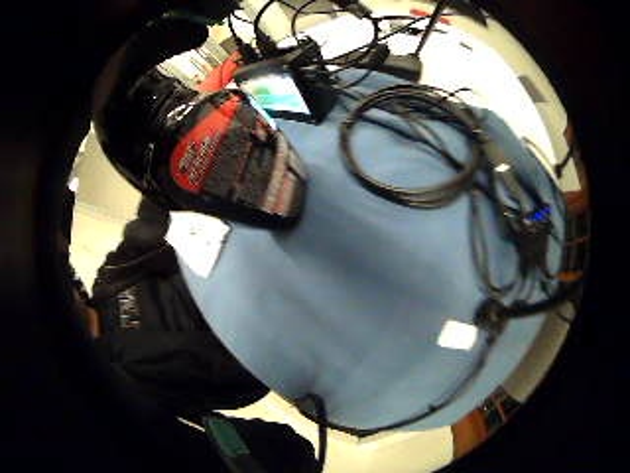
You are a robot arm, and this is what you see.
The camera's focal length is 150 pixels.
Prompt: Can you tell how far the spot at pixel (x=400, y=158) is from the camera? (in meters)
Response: Estimated at 0.134 m.

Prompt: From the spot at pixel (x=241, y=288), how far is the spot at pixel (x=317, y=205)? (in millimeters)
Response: It comes to 151 mm.

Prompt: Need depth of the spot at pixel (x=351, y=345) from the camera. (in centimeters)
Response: Roughly 12.6 cm from the viewpoint.

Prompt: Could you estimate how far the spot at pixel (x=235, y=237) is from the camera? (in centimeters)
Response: 19.6 cm or so.

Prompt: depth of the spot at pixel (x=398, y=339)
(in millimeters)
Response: Its depth is about 112 mm.

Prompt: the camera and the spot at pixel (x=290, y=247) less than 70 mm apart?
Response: No

